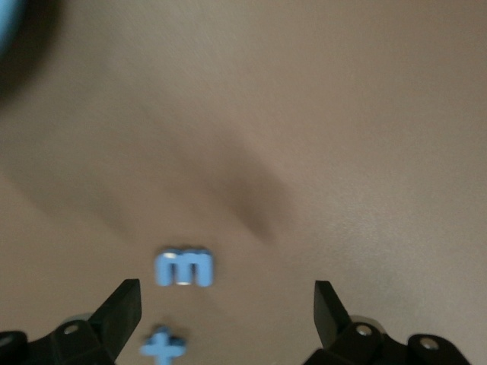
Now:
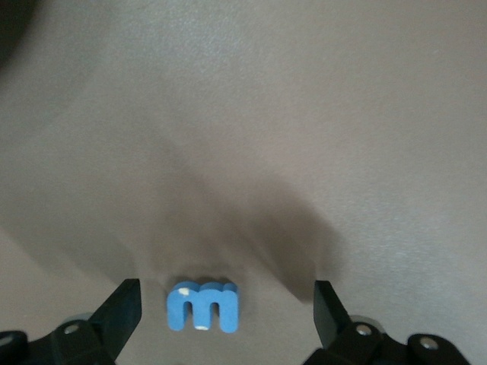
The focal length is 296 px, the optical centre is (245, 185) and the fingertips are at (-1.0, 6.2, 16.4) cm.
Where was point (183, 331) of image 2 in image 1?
[168, 286]
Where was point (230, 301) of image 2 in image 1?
[206, 262]
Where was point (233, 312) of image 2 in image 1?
[209, 270]
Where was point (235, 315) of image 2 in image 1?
[210, 273]
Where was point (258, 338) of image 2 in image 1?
[228, 291]
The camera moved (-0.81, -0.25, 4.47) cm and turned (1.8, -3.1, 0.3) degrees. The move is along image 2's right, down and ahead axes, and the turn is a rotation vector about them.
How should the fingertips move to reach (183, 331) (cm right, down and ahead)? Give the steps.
Same point in image 1: (168, 286)
Lens distortion: small
With the camera's turn undone = (168, 286) rotated by (-1.8, 3.1, -0.3) degrees = (185, 296)
Disparity in y = 296 - 331 = -35 px
Pixels from centre = 296 - 185 = 111 px
Depth = (focal length · move down - pixels from centre · move ahead) / disparity = (296 · (-0.25) - 111 · 4.47) / (-35) = (-74 - 496.17) / (-35) = -570.17 / (-35) = 16.3 cm
Right of the camera = (x - centre x) · depth / focal length = (183 - 245) · 16.3 / 296 = -3.4 cm
Down from the camera = (y - centre y) · depth / focal length = (331 - 185) · 16.3 / 296 = 8.0 cm
Offset = (right, down, depth) - fingertips = (-3.4, 8.0, 16.3) - (-1.0, 6.2, 16.4) = (-2.4, 1.8, -0.1) cm
Would closing now pinch that exact spot? maybe
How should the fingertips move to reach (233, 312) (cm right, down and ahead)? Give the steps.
Same point in image 1: (209, 270)
Lens distortion: small
With the camera's turn undone = (209, 270) rotated by (-1.8, 3.1, -0.3) degrees = (225, 280)
Disparity in y = 280 - 312 = -32 px
Pixels from centre = 280 - 185 = 95 px
Depth = (focal length · move down - pixels from centre · move ahead) / disparity = (296 · (-0.25) - 95 · 4.47) / (-32) = (-74 - 424.65) / (-32) = -498.65 / (-32) = 15.6 cm
Right of the camera = (x - centre x) · depth / focal length = (233 - 245) · 15.6 / 296 = -0.6 cm
Down from the camera = (y - centre y) · depth / focal length = (312 - 185) · 15.6 / 296 = 6.7 cm
Offset = (right, down, depth) - fingertips = (-0.6, 6.7, 15.6) - (-1.0, 6.2, 16.4) = (0.4, 0.5, -0.8) cm
Would closing now pinch that exact spot? yes
